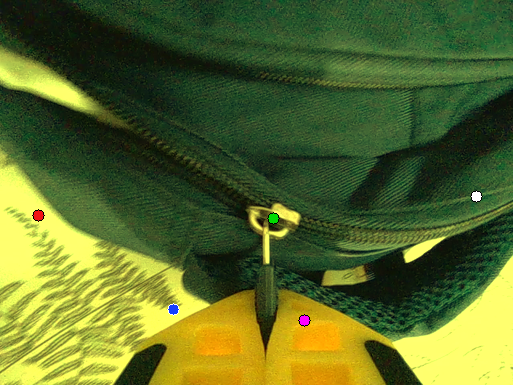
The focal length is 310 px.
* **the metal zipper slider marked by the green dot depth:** 9cm
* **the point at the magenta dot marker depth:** 7cm
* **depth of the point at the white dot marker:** 11cm
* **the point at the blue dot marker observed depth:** 12cm
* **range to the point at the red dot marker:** 11cm
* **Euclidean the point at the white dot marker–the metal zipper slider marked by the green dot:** 7cm
